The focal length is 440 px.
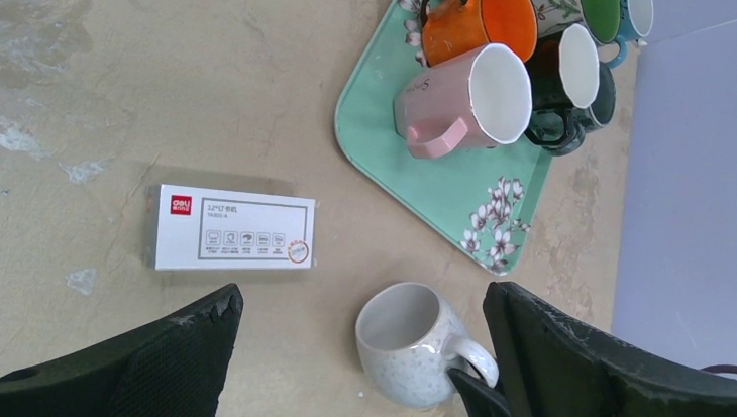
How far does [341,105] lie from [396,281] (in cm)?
17.9

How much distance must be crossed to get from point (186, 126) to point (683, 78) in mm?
848

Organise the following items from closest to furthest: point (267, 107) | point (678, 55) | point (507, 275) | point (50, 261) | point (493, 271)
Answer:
point (50, 261)
point (267, 107)
point (493, 271)
point (507, 275)
point (678, 55)

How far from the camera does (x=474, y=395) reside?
327mm

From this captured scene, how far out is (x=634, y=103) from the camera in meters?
0.804

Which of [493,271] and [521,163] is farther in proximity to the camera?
[521,163]

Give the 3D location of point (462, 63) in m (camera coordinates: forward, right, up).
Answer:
(0.343, 0.076, 0.116)

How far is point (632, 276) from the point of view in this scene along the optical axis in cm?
75.6

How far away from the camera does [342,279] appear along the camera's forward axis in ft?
1.311

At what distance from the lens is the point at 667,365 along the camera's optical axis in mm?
78

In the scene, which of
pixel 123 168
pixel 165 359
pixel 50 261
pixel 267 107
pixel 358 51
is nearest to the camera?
pixel 165 359

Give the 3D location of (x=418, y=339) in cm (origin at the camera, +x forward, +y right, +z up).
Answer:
(33.0, 3.9, -10.1)

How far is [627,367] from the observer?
0.249 ft

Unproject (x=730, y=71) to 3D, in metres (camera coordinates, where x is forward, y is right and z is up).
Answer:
(0.696, 0.614, 0.233)

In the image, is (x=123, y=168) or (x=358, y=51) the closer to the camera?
(x=123, y=168)

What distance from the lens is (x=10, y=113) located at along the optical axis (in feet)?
0.871

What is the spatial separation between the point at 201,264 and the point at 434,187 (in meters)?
0.257

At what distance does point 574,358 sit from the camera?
0.089 meters

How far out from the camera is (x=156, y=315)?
0.309m

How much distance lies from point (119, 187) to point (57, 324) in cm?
9.2

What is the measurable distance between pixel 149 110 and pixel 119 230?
84 millimetres

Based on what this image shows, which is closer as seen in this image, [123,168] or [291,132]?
[123,168]

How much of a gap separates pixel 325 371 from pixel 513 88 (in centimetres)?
30.2
